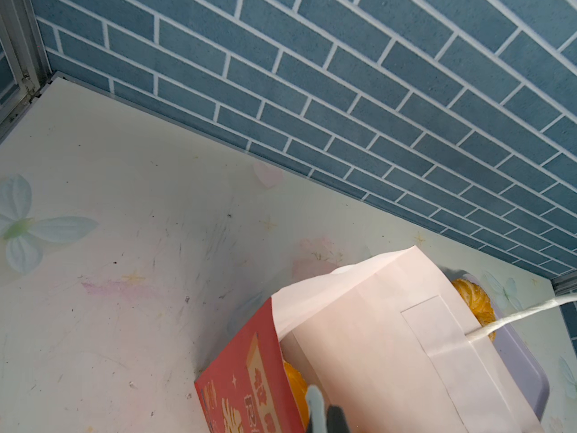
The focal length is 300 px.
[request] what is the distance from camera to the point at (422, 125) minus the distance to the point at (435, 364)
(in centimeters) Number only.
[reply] 27.7
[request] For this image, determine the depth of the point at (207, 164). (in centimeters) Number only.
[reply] 52.8
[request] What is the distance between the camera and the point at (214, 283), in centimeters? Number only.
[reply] 42.5
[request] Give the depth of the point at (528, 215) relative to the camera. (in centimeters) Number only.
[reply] 58.7
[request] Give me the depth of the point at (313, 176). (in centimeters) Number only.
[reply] 59.6
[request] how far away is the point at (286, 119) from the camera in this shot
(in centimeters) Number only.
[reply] 51.5
